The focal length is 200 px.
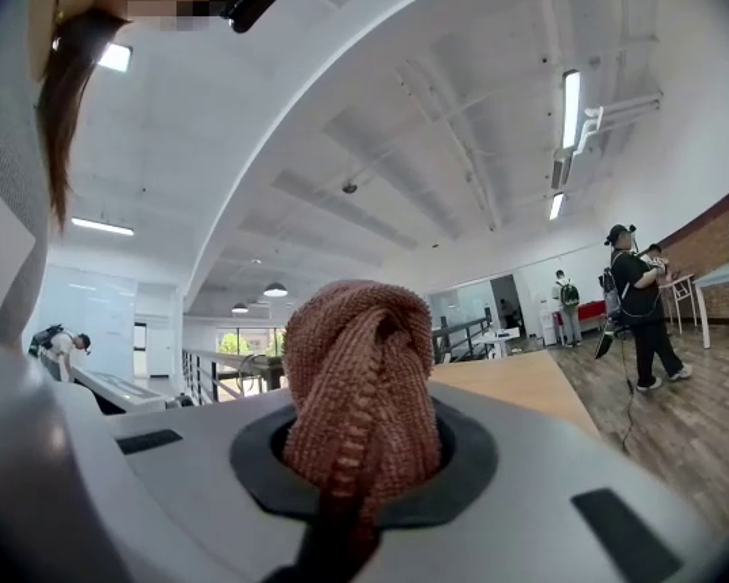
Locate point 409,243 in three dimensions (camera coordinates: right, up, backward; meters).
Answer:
(1.547, 1.626, -6.825)

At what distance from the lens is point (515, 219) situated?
4.955 meters

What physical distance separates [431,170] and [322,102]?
10.070 feet

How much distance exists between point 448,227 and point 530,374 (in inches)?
218.93

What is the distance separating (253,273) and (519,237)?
902.6 cm

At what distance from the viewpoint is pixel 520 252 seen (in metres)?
5.143

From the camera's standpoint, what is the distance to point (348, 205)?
4498mm

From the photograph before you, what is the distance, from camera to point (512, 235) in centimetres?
526.0

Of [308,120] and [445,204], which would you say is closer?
[308,120]

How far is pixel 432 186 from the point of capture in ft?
12.313

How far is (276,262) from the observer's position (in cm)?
656.5

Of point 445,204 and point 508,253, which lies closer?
point 445,204

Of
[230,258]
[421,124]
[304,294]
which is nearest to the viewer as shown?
[421,124]

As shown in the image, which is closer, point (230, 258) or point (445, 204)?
point (445, 204)

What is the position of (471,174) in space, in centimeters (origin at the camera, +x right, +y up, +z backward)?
(198.8, 213.4, -316.8)

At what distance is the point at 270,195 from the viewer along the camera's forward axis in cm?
363.4

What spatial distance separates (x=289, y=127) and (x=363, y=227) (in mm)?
4316

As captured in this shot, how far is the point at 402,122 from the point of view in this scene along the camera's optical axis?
2.276 metres

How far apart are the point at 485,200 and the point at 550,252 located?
270.3 cm

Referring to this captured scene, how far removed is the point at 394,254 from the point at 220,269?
6.278 m

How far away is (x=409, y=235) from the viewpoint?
6.232m

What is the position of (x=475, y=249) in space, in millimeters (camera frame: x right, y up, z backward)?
(3647, 1338, -6112)

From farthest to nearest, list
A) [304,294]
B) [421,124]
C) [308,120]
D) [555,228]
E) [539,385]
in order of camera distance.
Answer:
[304,294], [555,228], [421,124], [308,120], [539,385]
